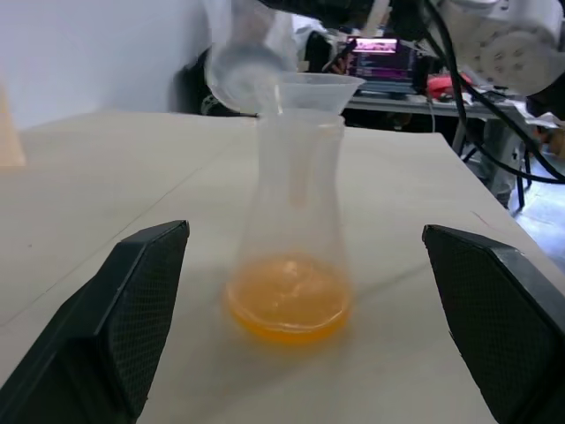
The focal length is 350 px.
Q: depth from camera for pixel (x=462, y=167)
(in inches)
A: 23.0
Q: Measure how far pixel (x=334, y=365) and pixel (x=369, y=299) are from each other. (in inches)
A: 2.8
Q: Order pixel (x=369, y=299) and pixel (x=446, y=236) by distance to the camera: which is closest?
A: pixel (x=446, y=236)
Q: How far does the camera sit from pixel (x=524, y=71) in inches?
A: 10.4
